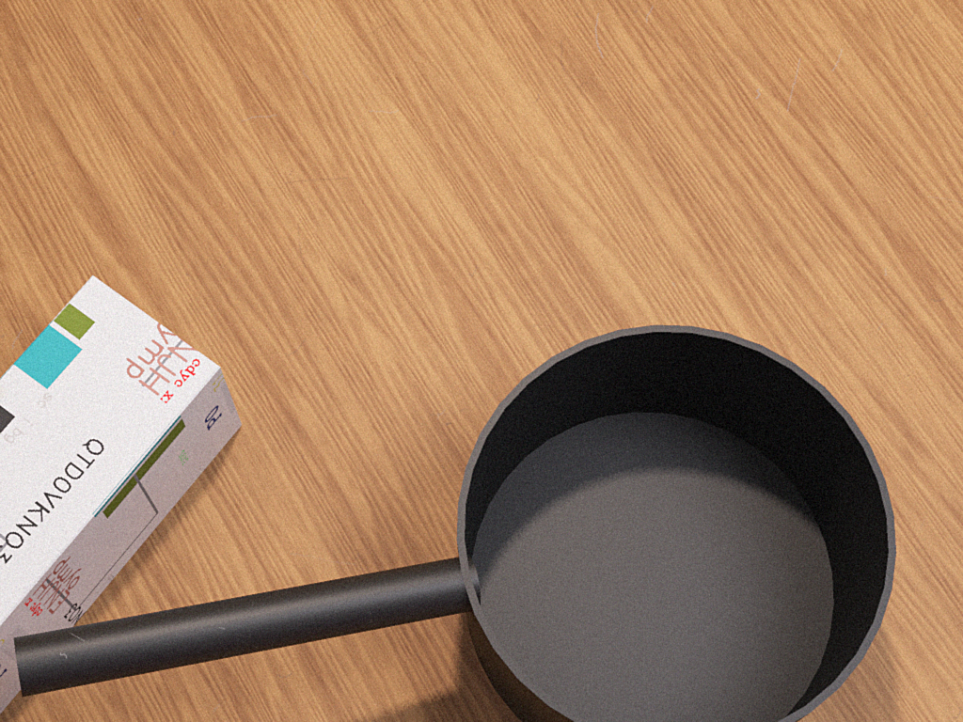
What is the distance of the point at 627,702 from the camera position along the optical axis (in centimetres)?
72.0

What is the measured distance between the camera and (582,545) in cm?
74.4

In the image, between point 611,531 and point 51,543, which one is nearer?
point 51,543

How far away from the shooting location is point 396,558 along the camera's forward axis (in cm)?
74.5

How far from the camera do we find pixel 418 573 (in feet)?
2.11

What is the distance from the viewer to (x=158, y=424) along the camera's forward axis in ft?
2.26

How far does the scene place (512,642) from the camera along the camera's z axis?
2.390 feet

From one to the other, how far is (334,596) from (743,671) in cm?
19.6

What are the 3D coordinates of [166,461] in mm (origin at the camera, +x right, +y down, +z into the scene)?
(-132, 42, 710)

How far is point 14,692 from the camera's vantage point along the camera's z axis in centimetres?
71.8

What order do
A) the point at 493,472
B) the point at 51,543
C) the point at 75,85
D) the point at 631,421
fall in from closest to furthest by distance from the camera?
the point at 51,543
the point at 493,472
the point at 631,421
the point at 75,85

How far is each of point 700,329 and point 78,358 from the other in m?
0.26

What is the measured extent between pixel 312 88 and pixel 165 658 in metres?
0.33

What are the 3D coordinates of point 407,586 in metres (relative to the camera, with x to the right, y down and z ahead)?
(-0.028, 0.085, 0.641)

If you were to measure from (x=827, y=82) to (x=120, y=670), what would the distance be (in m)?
0.45

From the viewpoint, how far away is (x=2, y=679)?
69.6 centimetres

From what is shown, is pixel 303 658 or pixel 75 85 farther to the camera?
pixel 75 85
